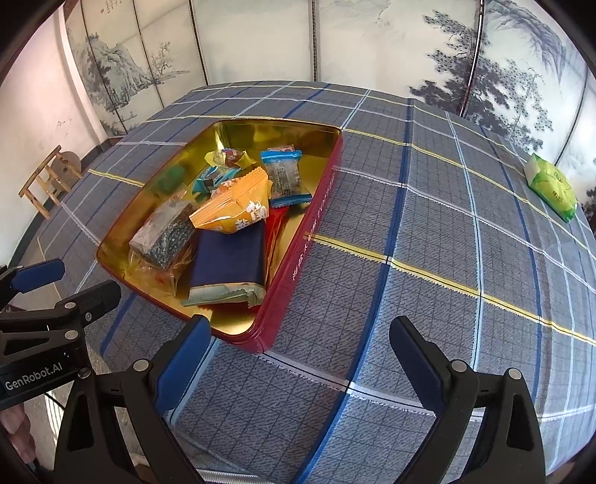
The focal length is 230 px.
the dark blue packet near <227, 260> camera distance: 6.3 in.
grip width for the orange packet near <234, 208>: 1.3 in.
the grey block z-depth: 5.9 in.
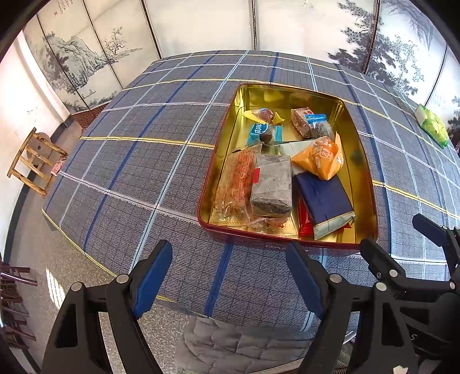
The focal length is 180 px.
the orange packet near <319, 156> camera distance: 6.0 in.
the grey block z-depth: 5.9 in.
